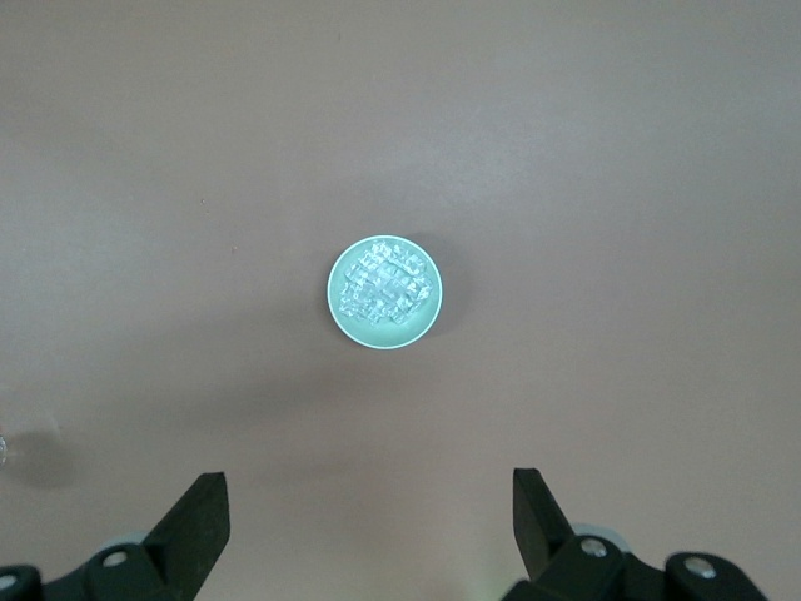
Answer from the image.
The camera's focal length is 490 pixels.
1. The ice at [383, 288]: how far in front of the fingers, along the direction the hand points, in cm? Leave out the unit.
43.3
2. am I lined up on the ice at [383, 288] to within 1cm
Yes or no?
no
